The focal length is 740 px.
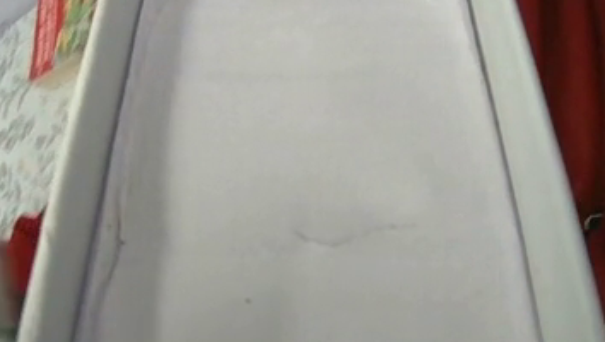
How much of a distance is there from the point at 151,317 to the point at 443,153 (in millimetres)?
42

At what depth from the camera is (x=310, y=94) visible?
0.346ft

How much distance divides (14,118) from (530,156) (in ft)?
2.830

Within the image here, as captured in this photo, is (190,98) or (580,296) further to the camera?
(190,98)

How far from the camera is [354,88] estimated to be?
0.347 ft

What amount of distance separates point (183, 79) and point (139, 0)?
0.019m

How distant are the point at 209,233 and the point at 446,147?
1.29 inches

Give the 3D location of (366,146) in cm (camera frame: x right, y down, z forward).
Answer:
(0.9, -0.3, 9.8)

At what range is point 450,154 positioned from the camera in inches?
3.78

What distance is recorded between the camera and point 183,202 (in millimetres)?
94

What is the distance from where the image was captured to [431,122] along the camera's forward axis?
0.100 m

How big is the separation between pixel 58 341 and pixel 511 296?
0.052 metres

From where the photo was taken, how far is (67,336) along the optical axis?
0.276 feet

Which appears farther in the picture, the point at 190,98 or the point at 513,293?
the point at 190,98

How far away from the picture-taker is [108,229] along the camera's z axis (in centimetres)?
9.1

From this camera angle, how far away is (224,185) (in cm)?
9.5

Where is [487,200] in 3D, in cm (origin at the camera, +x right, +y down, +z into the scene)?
(2.3, 0.4, 9.1)

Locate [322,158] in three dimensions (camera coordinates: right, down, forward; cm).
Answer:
(0.3, -0.2, 9.8)

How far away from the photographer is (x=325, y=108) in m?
0.103
